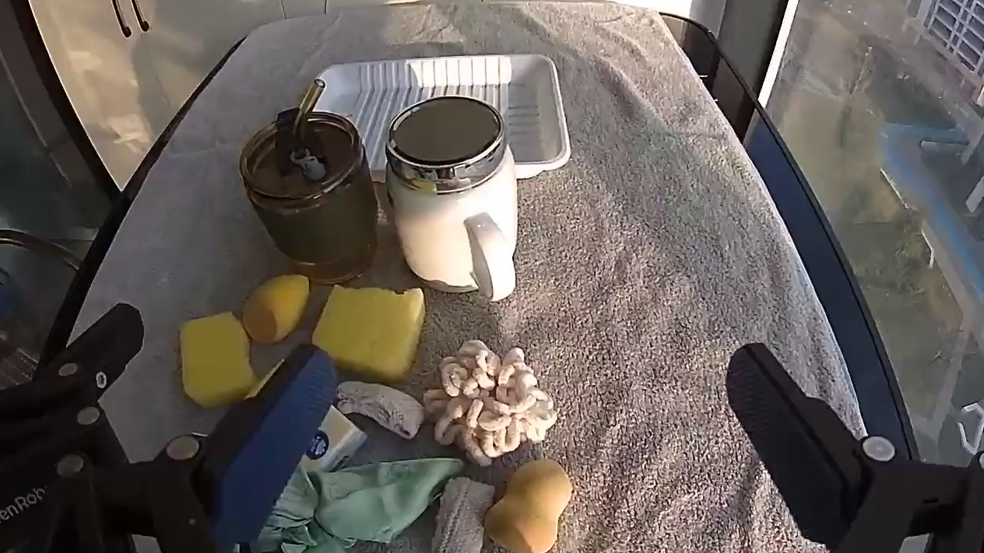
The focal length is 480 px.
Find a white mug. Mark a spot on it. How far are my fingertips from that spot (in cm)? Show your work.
Where the fingertips would meet: pixel (533, 342), depth ≈ 12.9 cm
White mug: pixel (451, 181), depth ≈ 27.4 cm
Forward = object depth − fingertip depth = 27.4 − 12.9 = 14.5 cm
Right of the fingertips ≈ -4.6 cm
Down from the fingertips ≈ -5.4 cm
Distance = √(forward² + right² + down²) = √(14.5² + (-4.6)² + (-5.4)²) = 16.1 cm
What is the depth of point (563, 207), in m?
0.403
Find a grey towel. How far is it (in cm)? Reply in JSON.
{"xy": [654, 259], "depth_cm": 36.6}
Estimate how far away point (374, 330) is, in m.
0.292
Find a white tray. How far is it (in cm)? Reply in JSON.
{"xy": [369, 93], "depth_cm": 52.2}
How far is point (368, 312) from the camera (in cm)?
30.1
